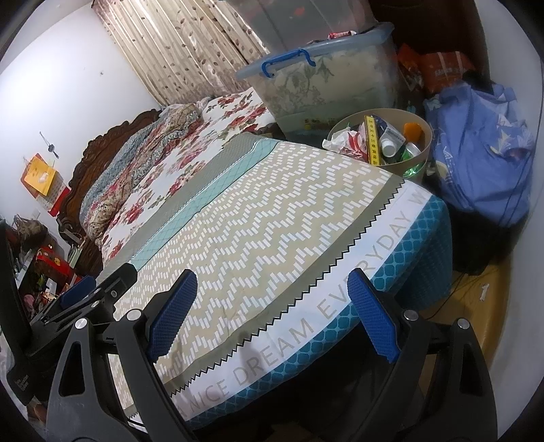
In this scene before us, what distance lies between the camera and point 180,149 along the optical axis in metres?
1.229

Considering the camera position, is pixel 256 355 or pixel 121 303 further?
pixel 121 303

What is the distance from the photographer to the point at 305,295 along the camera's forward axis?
0.203 meters

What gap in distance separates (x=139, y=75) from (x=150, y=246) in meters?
2.448

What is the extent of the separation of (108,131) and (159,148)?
1075mm

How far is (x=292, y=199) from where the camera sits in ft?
1.009

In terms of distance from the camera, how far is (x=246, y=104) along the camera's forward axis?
111.0 cm

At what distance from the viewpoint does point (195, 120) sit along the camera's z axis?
1387 mm

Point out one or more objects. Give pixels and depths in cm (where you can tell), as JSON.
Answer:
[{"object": "orange bag", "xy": [442, 71]}, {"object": "yellow ruler-like strip", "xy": [371, 141], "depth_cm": 32.0}, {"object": "round beige bin", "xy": [426, 149], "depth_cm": 26.1}]

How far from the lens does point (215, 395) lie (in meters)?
0.158

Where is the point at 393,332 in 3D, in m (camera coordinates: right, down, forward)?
(0.046, 0.043, 0.062)

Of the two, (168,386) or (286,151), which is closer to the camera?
(168,386)

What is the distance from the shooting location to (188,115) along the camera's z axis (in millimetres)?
1357

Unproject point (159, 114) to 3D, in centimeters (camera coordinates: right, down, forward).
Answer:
(-133.2, -125.6, 201.6)

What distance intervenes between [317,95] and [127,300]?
2.227 feet

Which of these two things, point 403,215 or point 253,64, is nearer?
point 403,215

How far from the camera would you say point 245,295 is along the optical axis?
0.234 meters

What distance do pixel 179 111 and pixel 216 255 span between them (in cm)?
153.2
